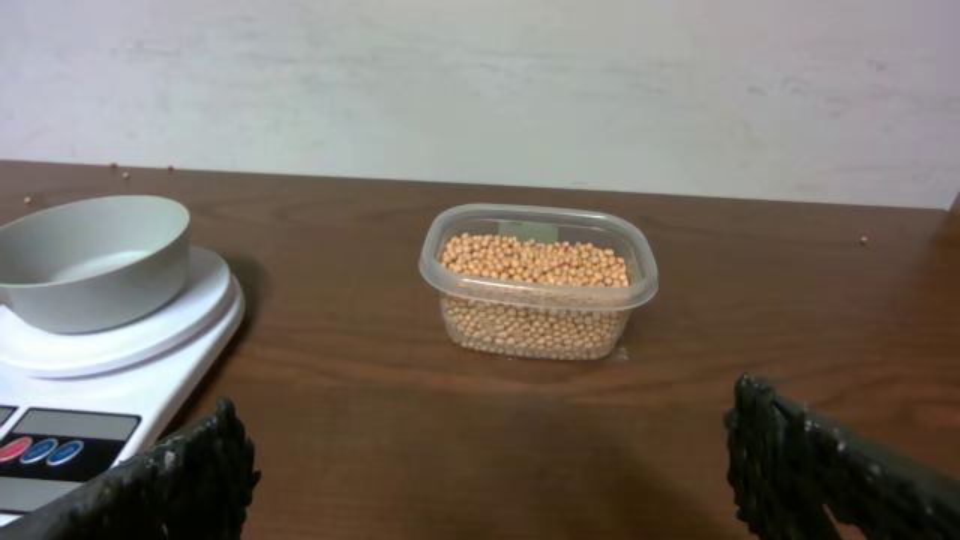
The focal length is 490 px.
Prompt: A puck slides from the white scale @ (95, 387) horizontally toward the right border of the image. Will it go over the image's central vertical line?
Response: Yes

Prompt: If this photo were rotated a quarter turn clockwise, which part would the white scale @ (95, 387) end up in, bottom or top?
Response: Top

